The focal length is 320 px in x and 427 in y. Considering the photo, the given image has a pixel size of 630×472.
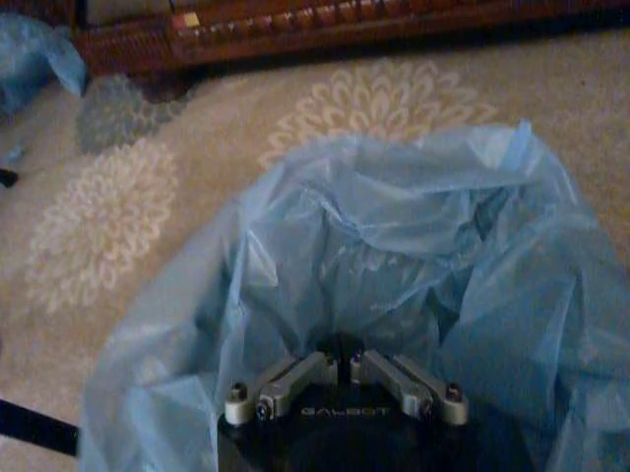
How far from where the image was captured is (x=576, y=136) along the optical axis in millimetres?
495

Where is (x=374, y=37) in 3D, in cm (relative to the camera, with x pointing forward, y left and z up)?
(59.0, -10.3, 28.6)

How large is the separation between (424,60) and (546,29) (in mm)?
228

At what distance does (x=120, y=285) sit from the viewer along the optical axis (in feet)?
1.83

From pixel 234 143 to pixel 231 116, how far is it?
7.2 cm

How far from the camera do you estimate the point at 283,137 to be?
2.112 ft

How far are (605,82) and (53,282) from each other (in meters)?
1.01

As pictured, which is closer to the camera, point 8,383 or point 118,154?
point 8,383

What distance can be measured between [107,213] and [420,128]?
2.073 feet

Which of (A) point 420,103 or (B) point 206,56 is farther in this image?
(B) point 206,56

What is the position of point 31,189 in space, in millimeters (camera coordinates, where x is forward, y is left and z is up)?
(748, 680, 97)

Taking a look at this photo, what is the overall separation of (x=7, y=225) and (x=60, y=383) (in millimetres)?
405

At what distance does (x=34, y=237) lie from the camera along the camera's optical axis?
66.4cm

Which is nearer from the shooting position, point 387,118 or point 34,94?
point 387,118

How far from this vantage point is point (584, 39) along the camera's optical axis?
58.1cm

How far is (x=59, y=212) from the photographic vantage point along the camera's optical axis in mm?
686

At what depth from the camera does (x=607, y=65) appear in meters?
0.54

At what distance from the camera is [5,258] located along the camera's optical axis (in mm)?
650

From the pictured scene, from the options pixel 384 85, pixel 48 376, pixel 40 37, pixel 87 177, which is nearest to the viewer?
pixel 48 376

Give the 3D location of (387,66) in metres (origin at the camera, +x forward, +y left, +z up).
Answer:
(0.673, -0.144, 0.281)

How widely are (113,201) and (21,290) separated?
0.20 meters

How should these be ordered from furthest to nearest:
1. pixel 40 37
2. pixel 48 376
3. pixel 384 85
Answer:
pixel 40 37
pixel 384 85
pixel 48 376

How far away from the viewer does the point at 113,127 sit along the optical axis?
2.630 ft
